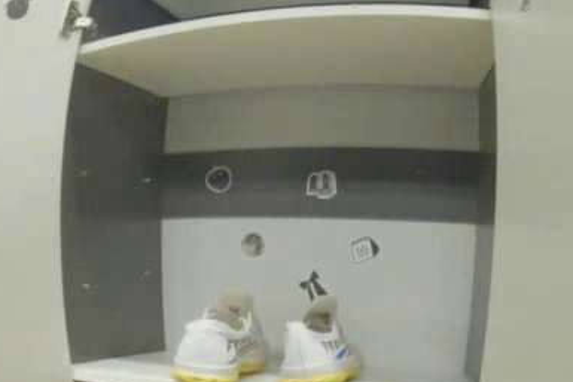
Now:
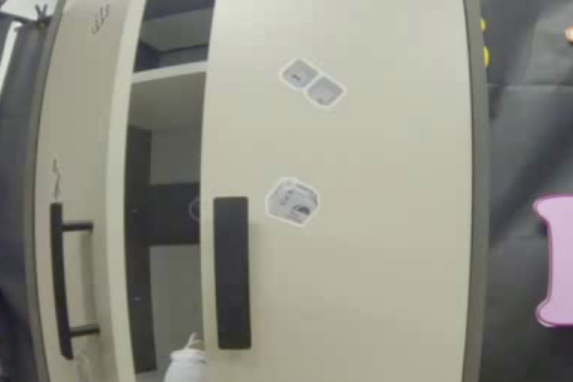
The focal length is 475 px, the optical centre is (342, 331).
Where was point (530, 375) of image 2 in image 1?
hidden
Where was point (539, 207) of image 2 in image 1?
hidden
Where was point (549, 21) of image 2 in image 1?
out of view
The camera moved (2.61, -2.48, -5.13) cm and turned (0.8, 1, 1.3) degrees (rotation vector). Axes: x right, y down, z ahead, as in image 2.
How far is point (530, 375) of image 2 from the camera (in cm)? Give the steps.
In image 1: hidden, so can't triangulate
Estimated depth ≈ 101.3 cm
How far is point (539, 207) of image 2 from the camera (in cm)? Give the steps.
In image 1: hidden, so can't triangulate
Estimated depth ≈ 95.4 cm
